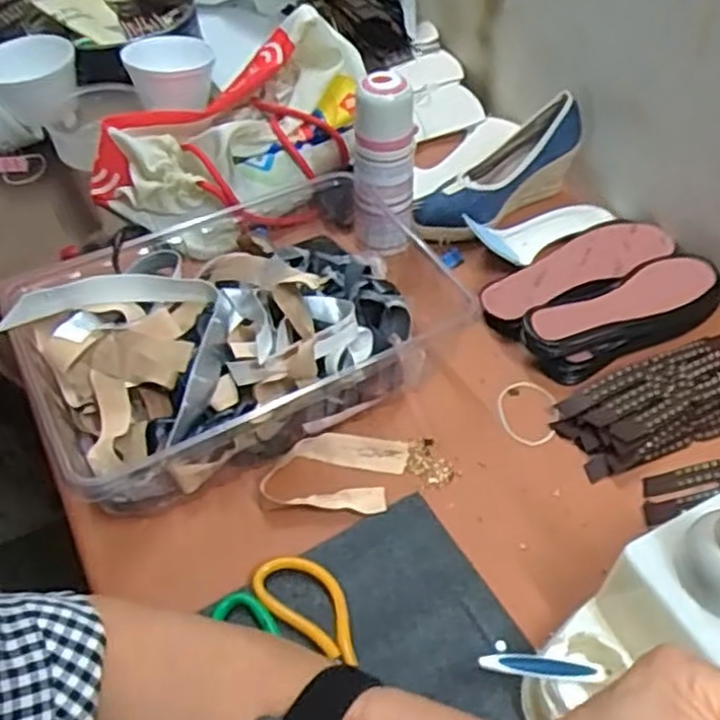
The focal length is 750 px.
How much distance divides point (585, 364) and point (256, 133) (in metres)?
0.448

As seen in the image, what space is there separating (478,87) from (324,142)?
0.956 feet

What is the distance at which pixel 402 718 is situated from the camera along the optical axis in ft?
0.970

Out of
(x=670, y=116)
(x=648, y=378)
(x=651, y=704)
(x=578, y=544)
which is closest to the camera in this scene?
(x=651, y=704)

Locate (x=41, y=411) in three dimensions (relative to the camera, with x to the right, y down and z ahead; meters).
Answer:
(-0.272, 0.043, 0.654)

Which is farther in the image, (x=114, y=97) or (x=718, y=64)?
(x=114, y=97)

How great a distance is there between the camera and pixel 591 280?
79.6 centimetres

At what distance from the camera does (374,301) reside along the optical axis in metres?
0.720

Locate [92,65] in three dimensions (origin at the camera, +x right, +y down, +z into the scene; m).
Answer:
(-0.362, -0.400, 1.020)

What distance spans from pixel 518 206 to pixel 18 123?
68.6 cm

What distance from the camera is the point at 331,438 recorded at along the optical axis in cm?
68.8

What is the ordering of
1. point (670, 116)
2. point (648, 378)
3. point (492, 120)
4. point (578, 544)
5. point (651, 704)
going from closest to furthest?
point (651, 704), point (578, 544), point (648, 378), point (670, 116), point (492, 120)

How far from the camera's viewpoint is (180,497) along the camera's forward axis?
0.655m

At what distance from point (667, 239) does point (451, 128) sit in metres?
0.329

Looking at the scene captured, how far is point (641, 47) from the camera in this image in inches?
30.32

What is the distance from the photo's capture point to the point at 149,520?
651 mm

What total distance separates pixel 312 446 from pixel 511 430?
189 mm

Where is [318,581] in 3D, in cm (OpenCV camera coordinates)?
(-3.2, 17.5, 60.2)

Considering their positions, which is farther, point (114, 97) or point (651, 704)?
point (114, 97)

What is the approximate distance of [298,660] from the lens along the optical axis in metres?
0.327

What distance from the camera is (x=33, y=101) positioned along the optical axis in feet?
3.340

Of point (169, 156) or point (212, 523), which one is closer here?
point (212, 523)

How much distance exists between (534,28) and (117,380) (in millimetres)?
619
